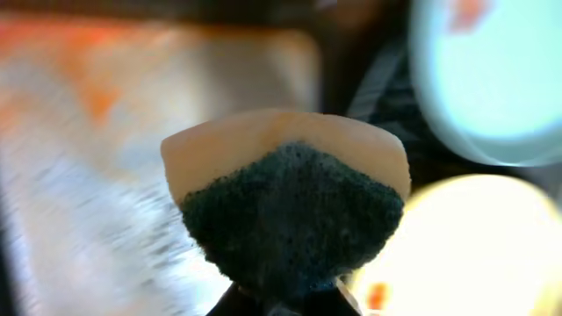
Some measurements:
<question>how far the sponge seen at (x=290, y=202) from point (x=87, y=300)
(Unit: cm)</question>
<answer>They're about 19.0 cm apart.</answer>
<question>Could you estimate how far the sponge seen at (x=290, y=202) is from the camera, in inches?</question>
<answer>It's roughly 2.6 in from the lens.</answer>
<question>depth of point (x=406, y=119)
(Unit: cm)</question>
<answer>Maybe 18.3 cm.</answer>
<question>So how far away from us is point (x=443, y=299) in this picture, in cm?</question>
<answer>It's 21.4 cm away.</answer>
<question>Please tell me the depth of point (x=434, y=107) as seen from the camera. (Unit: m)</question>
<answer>I'd estimate 0.171 m.</answer>
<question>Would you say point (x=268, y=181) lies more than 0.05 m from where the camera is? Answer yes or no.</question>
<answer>yes</answer>
